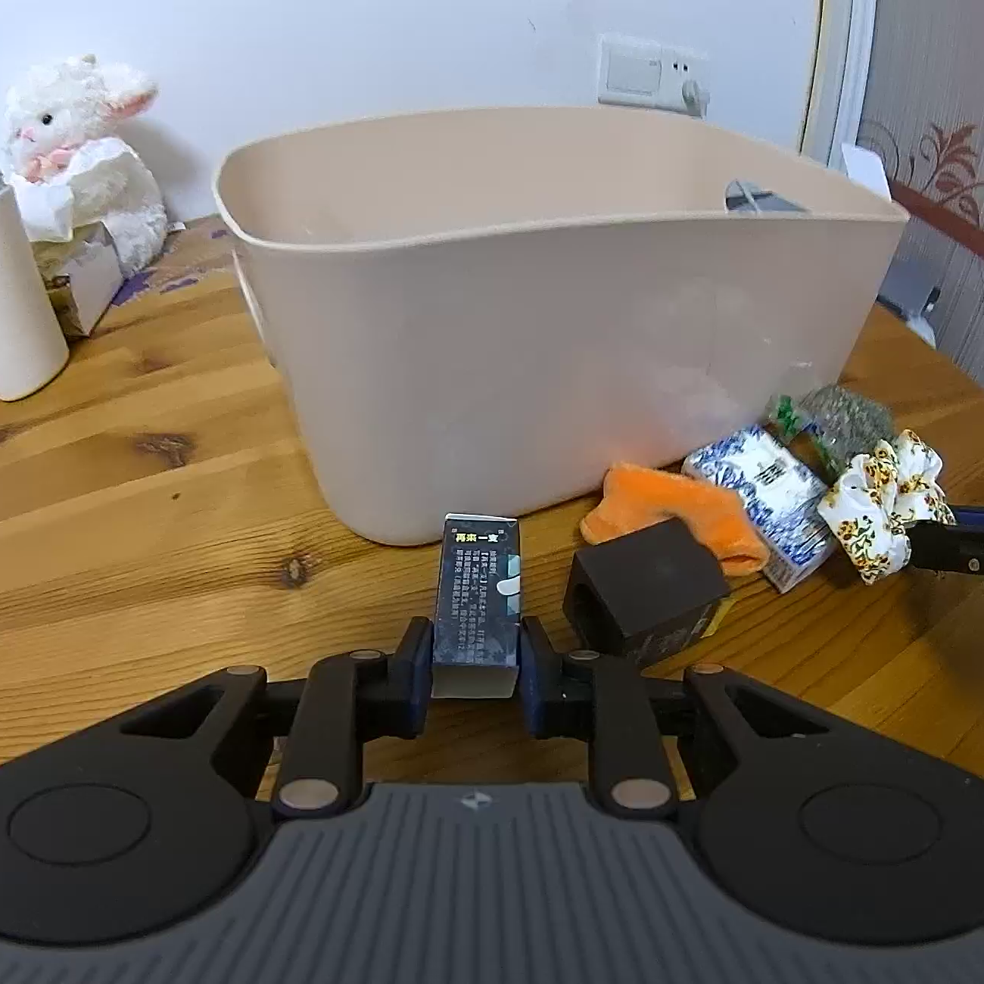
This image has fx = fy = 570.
**need distance the round wooden table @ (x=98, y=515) to the white plush lamb @ (x=82, y=152)
[cm]**
34.8

**Please compare the white plush lamb and the round wooden table and say which is nearer to the camera.**
round wooden table

**Checking: how far is the orange cloth from my camera right now (cm)?**
17.5

**Any idea how far the black block @ (x=646, y=591) is from the orange cloth @ (x=680, y=508) (cm)?**
3.5

**How wide is the small dark printed box from the gripper's point of view (cm)?**
2.2

